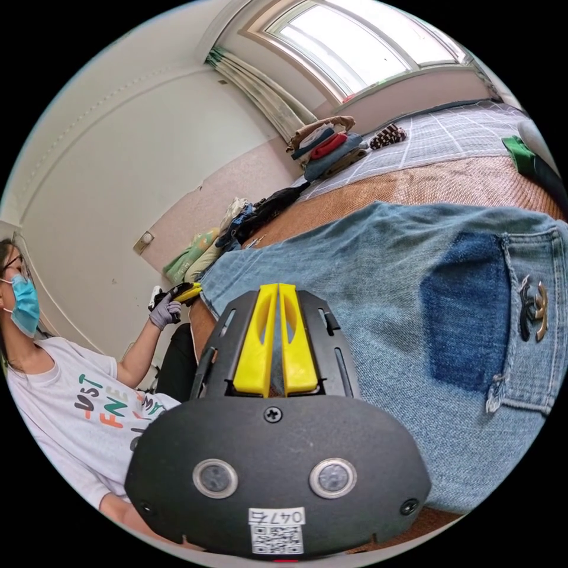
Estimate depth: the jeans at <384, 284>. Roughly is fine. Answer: ~0.2 m
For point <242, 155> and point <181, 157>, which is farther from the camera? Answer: point <242, 155>
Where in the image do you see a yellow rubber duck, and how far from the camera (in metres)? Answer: yellow rubber duck not visible
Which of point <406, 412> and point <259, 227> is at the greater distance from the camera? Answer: point <259, 227>
